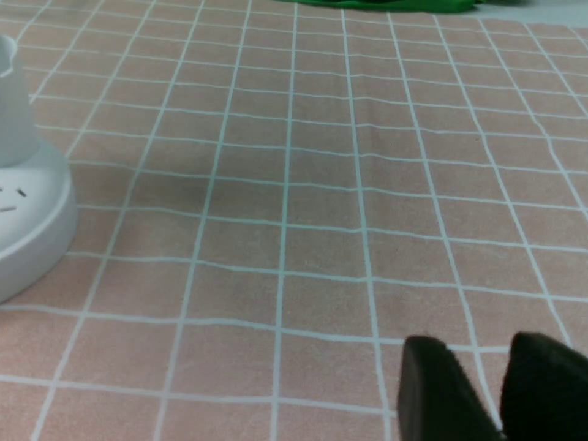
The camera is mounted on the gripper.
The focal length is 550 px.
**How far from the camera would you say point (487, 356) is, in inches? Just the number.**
10.5

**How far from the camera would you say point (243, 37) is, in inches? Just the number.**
19.9

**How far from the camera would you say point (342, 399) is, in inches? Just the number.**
9.5

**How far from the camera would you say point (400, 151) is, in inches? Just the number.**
15.4

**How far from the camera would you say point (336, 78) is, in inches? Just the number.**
18.3

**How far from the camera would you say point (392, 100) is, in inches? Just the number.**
17.5

